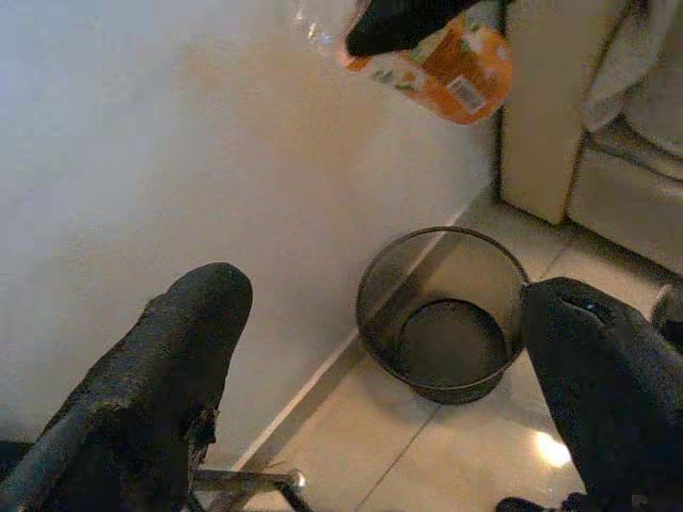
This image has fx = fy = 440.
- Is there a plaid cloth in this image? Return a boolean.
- false
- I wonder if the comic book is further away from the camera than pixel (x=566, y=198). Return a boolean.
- I can't tell, because I don't see any comic book.
- Give the depth of pixel (x=504, y=440) relative to the camera. In inches, please.
- 30.6 inches
- Give a pixel on the bin, and its distance along the optical axis in inches.
- (x=448, y=309), 34.8 inches
- Say the depth of the bottle. In inches, please.
- 9.6 inches
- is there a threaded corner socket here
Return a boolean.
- false
